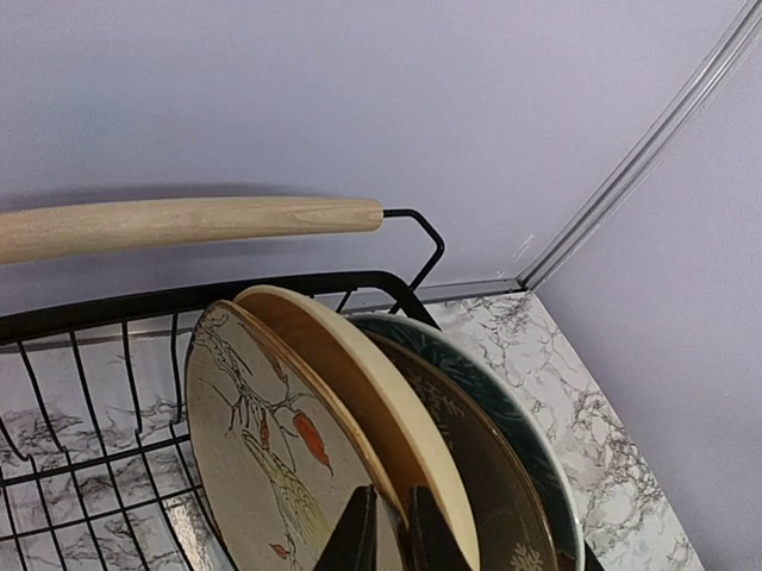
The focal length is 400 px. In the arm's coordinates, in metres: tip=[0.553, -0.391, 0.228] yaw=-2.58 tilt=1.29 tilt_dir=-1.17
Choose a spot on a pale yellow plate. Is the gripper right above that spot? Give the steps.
Pale yellow plate: pixel (403, 434)
Going straight down, the gripper lands at: (392, 502)
Error right in the picture ≈ -0.001 m
Error up in the picture ≈ 0.016 m
Picture right, in the arm's axes = (cos(yaw), sin(yaw)) = (cos(-2.58), sin(-2.58)) = (-0.846, -0.533)
Picture up, in the arm's axes = (-sin(yaw), cos(yaw)) = (0.533, -0.846)
Move = error right * picture right + error up * picture up = -0.001 * (-0.846, -0.533) + 0.016 * (0.533, -0.846) = (0.009, -0.013) m
Goal = tip + move = (0.553, -0.391) + (0.009, -0.013) = (0.562, -0.404) m
Length of the move = sqrt(0.009^2 + (-0.013)^2) = 0.016 m
Lined up (within 0.02 m)? 0.016 < 0.02, so yes
